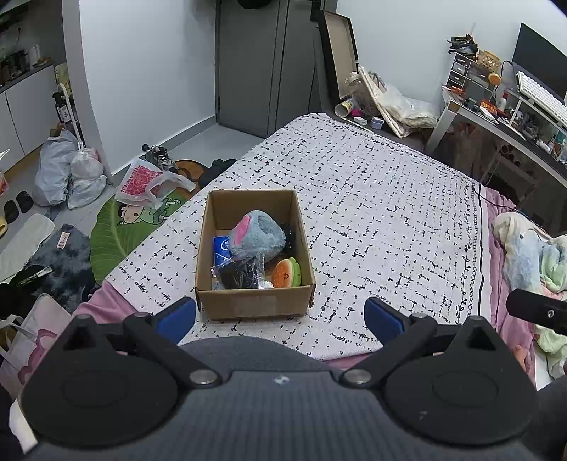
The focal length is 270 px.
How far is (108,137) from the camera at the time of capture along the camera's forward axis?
1.04m

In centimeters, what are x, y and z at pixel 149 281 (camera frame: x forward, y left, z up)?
(38.8, 21.3, -7.3)

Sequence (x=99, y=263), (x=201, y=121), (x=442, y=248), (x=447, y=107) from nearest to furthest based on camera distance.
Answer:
(x=442, y=248), (x=447, y=107), (x=99, y=263), (x=201, y=121)

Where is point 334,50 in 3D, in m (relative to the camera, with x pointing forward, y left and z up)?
(0.830, -0.211, 0.730)

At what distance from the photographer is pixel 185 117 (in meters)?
1.45

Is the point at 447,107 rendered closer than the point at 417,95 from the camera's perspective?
Yes

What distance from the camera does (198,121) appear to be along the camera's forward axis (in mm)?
1572

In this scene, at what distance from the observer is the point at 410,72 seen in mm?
943

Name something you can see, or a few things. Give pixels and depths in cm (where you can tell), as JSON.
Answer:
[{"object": "cluttered desk", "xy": [503, 116]}, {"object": "patterned bedspread", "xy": [382, 227], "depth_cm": 51.3}, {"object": "blue packet", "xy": [221, 249], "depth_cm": 42.1}, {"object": "brown cardboard box", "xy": [254, 306], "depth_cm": 33.3}, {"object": "green leaf mat", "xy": [119, 230], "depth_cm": 100.4}]

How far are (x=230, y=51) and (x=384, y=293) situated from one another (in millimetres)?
1600

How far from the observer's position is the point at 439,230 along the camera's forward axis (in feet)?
1.65

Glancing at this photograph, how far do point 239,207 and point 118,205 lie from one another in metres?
0.96

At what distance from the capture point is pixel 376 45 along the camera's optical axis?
0.94 meters

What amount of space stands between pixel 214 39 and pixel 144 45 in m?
0.53

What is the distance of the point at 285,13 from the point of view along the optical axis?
1.01m

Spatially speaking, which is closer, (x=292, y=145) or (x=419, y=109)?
(x=292, y=145)

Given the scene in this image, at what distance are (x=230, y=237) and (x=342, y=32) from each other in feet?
3.53

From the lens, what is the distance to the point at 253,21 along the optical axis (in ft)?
3.65
